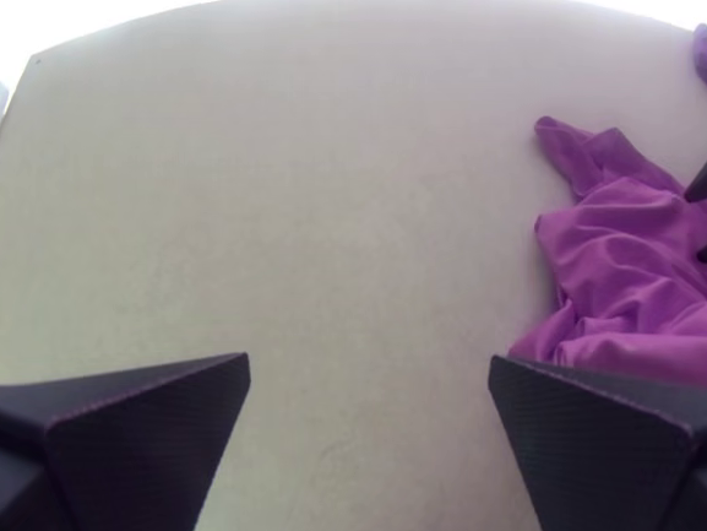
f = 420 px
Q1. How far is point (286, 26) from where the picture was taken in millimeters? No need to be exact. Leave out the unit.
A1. 402

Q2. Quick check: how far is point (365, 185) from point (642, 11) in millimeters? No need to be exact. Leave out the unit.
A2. 693

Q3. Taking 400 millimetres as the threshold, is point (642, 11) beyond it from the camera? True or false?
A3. true

